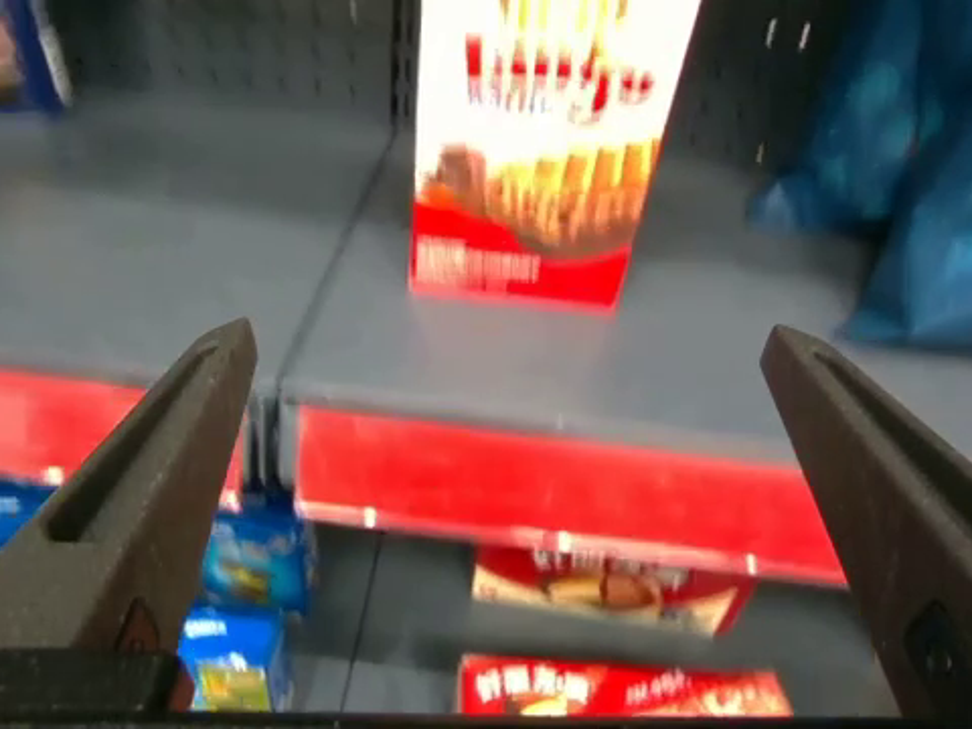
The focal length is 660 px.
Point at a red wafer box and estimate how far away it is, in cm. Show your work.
Position in the image: (553, 150)
Endpoints: (416, 146), (659, 156)
Apparent size = √((659 − 416)² + (156 − 146)²) = 243 px
Physical size ≈ 10.8 cm
Depth = focal length × physical size / apparent size = 660 × 10.8 / 243 = 29.3 cm
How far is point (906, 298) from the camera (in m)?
0.316
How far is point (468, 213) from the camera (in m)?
0.305
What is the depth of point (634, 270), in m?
0.370
